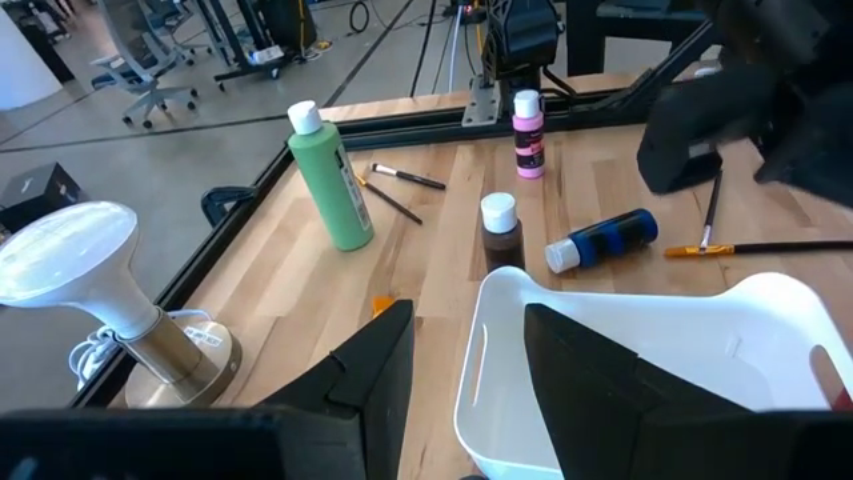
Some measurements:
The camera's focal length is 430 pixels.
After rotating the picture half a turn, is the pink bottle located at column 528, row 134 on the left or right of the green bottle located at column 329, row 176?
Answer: left
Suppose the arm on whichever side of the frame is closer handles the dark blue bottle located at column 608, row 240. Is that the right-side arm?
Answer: yes
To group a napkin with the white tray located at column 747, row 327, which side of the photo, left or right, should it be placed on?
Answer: right
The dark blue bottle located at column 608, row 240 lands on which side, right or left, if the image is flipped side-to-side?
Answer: left
